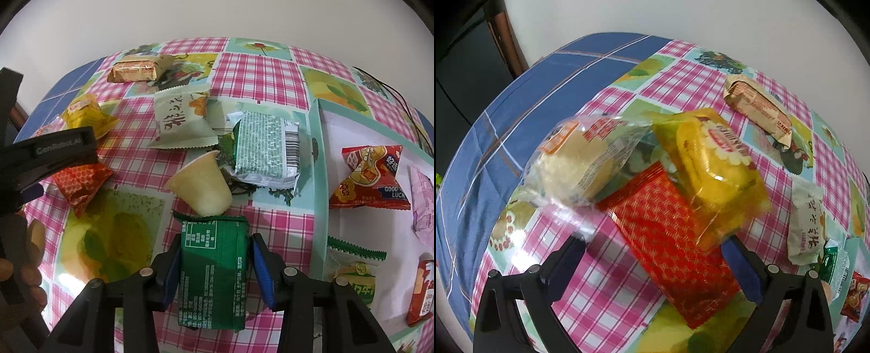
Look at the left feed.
Prompt: Please compute the straight-line distance between the silver-green packet @ (268, 152) and the beige jelly cup @ (201, 187). Round it. Spell it out.
Response: six centimetres

Prompt: I'm trying to tell which is farther from the camera, the silver-green packet @ (268, 152) or the brown wafer packet @ (138, 69).
Response: the brown wafer packet

Prompt: Which of the two, point (354, 142) or the beige jelly cup @ (201, 187), is further from the camera?
Response: point (354, 142)

Prompt: What's the camera depth reading for the dark green snack packet @ (213, 271)? Round it. Spell it out.
Response: nine centimetres

Prompt: Which is more close to camera, point (195, 335) or point (70, 188)?
Response: point (195, 335)

Prompt: Estimate the distance between the camera and point (72, 140). Round it. Spell it out.
Response: nine centimetres

Prompt: What is the depth value of point (335, 112)? Round it. Spell it out.
Response: fifteen centimetres

Prompt: What's the depth of point (338, 109) in this frame? Round it. Spell it out.
Response: fifteen centimetres

